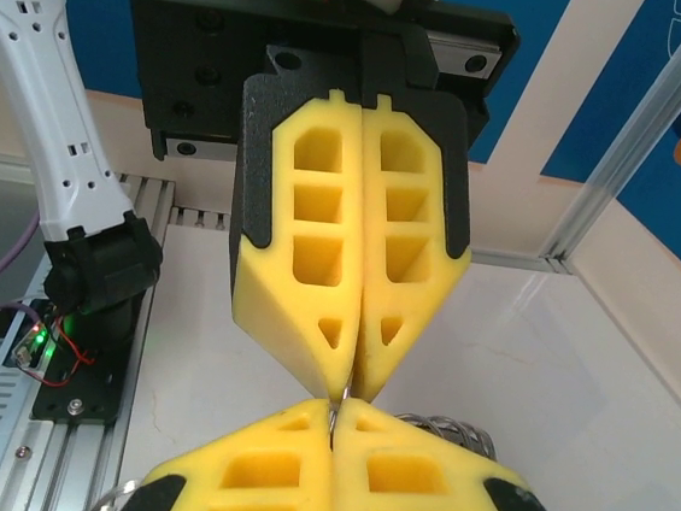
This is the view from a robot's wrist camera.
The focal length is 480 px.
<question>Can you tell me whether the spot at pixel (22, 211) or the spot at pixel (54, 295) is closer to the camera? Answer in JSON.</question>
<answer>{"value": "spot at pixel (54, 295)"}</answer>
<question>Find the real distance, not the image one, between the spot at pixel (230, 353) and the spot at pixel (359, 476). I need it in millimetres. Answer in JSON.</question>
<answer>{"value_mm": 471}</answer>
<question>Please identify which of the spot at pixel (669, 474) and the spot at pixel (359, 476) is nearest the camera. Answer in JSON.</question>
<answer>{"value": "spot at pixel (359, 476)"}</answer>
